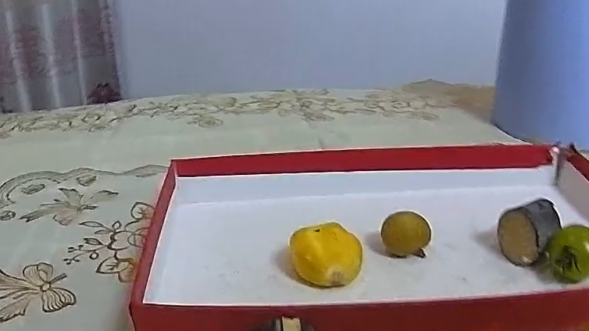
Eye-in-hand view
Q: Under the convention that brightness falls off with distance from the lens in a depth image, which object shows up more dimly, the green fruit at column 573, row 252 or the blue kettle?
A: the blue kettle
Q: Suppose someone stood far beyond both objects, looking straight back toward the camera. Which would be farther from them, the green fruit at column 573, row 252 or the blue kettle?
A: the green fruit
Q: Using only one horizontal arrow key, which one, left or right, walks a crosshair from the green fruit at column 573, row 252 onto the brown longan?
A: left
Q: Counting pixel columns from the left edge, does the blue kettle come after the middle column?
A: yes
Q: Ranking the objects by how close they appear to the image's bottom edge, closest first, does the brown longan rank above the blue kettle?
A: yes
Q: Which is horizontally closer to the image's right edge, the green fruit at column 573, row 252 or the brown longan?
A: the green fruit
